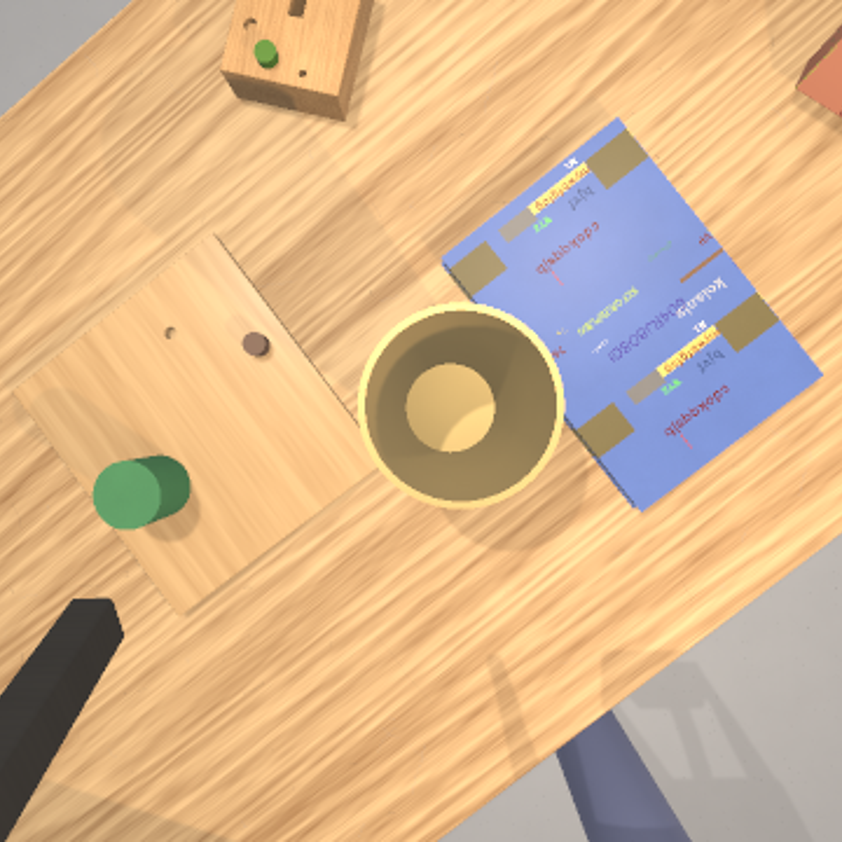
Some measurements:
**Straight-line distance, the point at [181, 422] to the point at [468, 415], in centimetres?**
roughly 19 cm

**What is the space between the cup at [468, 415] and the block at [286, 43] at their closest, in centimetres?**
roughly 17 cm

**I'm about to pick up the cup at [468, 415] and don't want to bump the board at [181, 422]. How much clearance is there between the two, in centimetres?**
roughly 2 cm

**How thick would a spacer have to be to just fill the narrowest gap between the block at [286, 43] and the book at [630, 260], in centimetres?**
roughly 11 cm

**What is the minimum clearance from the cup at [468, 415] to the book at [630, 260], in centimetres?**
roughly 2 cm

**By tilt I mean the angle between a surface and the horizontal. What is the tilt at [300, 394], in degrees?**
roughly 0°

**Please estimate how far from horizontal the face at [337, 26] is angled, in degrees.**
roughly 1°

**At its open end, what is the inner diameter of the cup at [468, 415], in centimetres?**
roughly 9 cm

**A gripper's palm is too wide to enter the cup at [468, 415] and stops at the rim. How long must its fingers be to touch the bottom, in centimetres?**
roughly 12 cm

